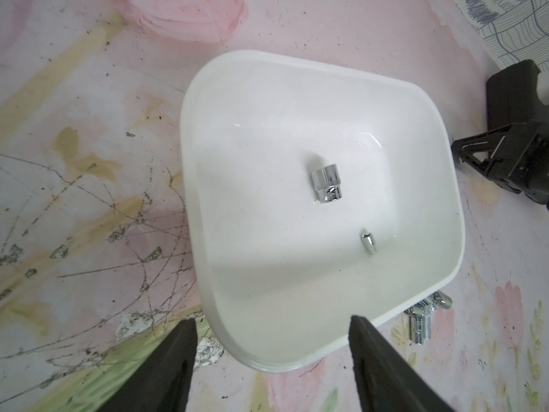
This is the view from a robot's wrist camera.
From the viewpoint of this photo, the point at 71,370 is 13.1 cm away.
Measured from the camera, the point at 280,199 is 19.9 cm away.
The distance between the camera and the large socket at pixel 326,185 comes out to 21.1 cm.
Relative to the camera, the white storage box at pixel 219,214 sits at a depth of 17.4 cm.
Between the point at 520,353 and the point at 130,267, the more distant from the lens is the point at 520,353.
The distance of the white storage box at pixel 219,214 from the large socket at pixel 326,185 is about 9.9 cm.
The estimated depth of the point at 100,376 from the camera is 13.6 cm.
